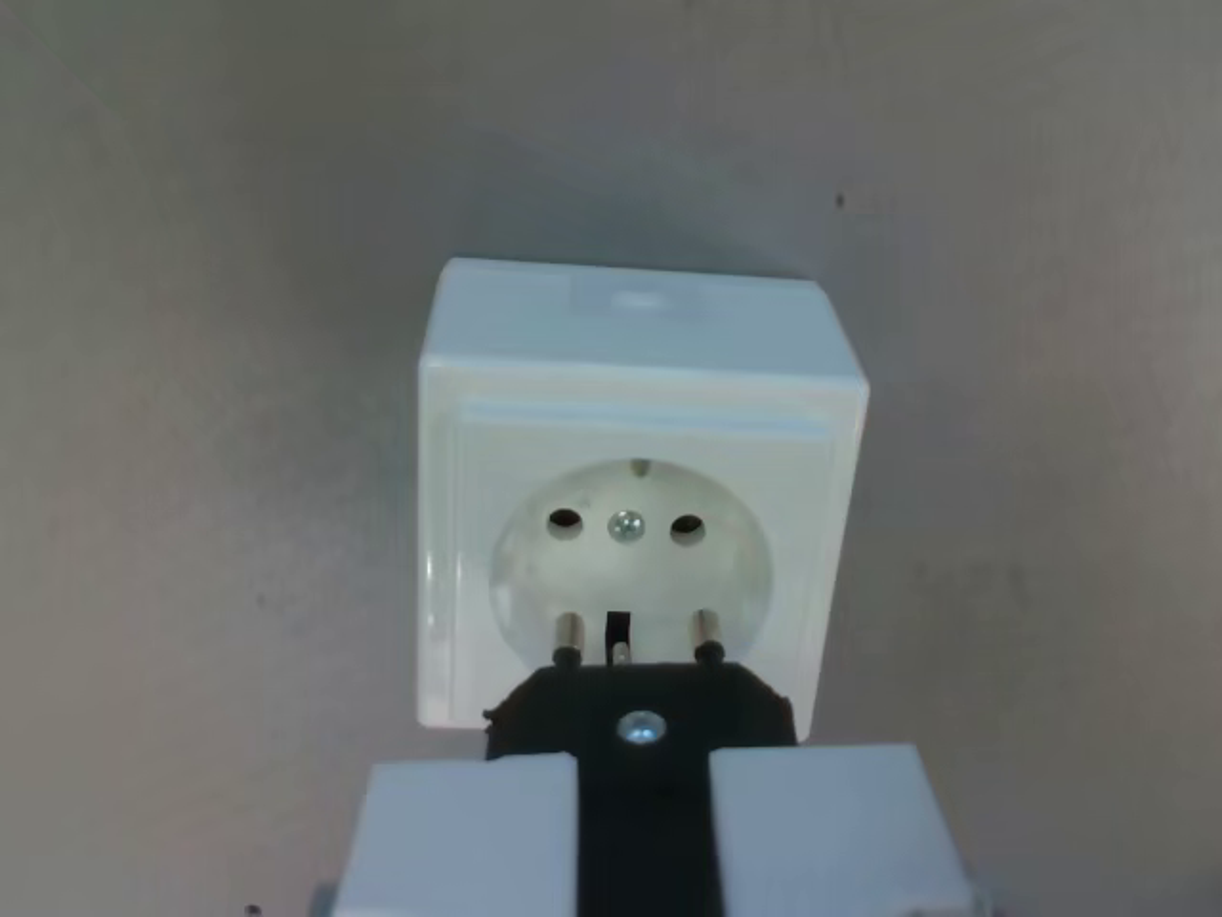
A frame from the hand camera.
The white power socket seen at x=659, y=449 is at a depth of 15.6 cm.
